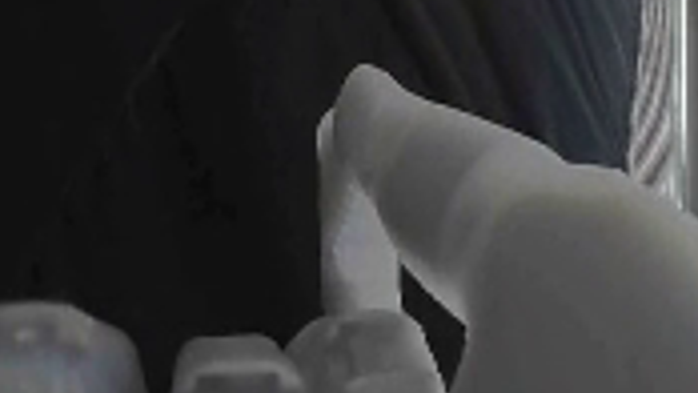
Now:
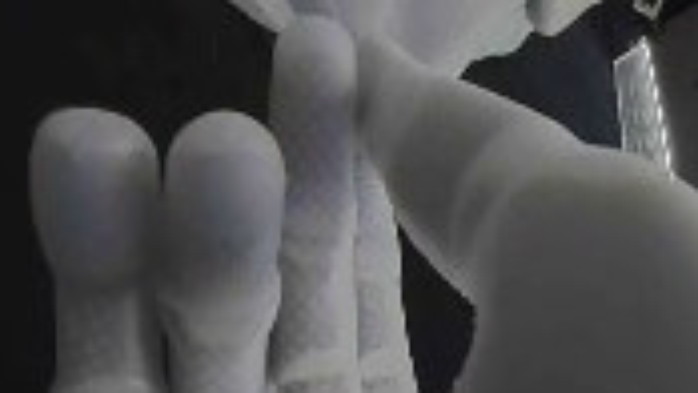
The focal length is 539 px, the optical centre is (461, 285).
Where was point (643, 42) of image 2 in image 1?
out of view
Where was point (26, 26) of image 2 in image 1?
out of view
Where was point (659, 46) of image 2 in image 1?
out of view
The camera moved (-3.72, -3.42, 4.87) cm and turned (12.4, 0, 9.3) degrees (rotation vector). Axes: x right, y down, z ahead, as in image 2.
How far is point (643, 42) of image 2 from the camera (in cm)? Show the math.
In image 1: out of view, so can't triangulate
Depth ≈ 249.8 cm
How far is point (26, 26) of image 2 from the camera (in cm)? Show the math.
In image 1: out of view, so can't triangulate
Depth ≈ 44.1 cm
